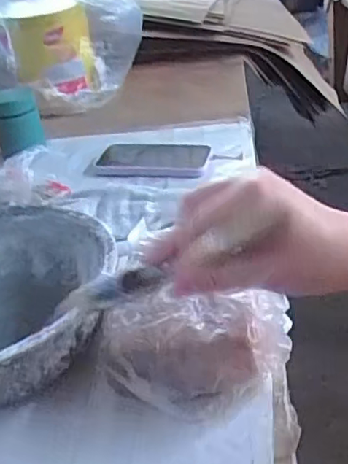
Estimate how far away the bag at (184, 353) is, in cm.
42.7
